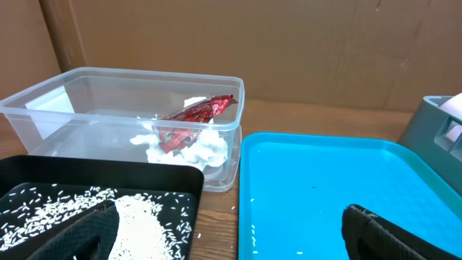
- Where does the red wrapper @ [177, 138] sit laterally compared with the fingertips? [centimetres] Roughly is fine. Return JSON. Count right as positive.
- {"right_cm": -7}
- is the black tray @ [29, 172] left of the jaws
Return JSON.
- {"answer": true}
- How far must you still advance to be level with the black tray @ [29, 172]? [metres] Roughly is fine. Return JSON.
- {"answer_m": 0.19}
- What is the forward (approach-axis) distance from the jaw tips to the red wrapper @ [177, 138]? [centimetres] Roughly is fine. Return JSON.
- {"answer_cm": 19}
